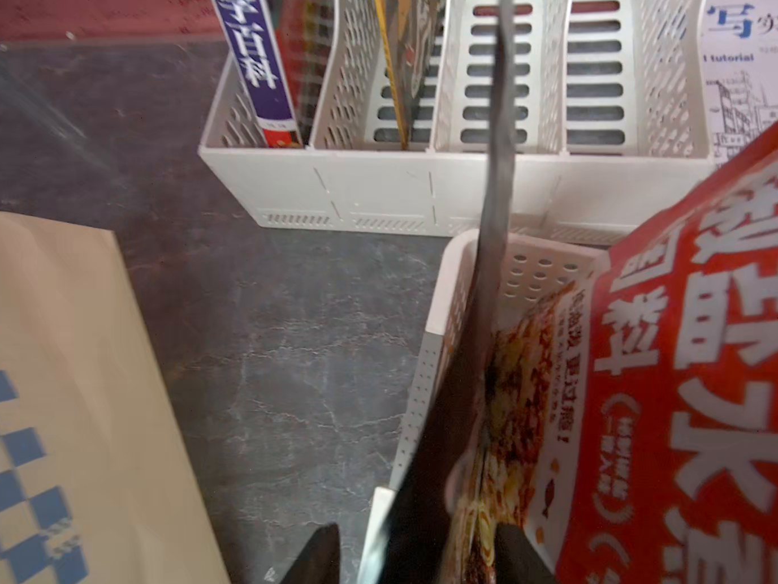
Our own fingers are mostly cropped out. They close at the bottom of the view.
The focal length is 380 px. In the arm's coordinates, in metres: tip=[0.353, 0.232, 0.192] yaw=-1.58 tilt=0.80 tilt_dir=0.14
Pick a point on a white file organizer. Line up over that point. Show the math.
White file organizer: at (612, 139)
Where the gripper would land: (451, 500)
Error right in the picture ≈ 0.141 m
Error up in the picture ≈ 0.264 m
Picture right, in the arm's axes = (cos(yaw), sin(yaw)) = (cos(-1.58), sin(-1.58)) = (-0.009, -1.000)
Picture up, in the arm's axes = (-sin(yaw), cos(yaw)) = (1.000, -0.009)
Move = error right × picture right + error up × picture up = 0.141 × (-0.009, -1.000) + 0.264 × (1.000, -0.009) = (0.263, -0.143) m
New position = tip + move = (0.353, 0.232) + (0.263, -0.143) = (0.616, 0.089) m
Distance to move = √(0.263² + (-0.143)²) = 0.299 m
Already lined up (within 0.02 m)? 0.299 ≥ 0.02, so no
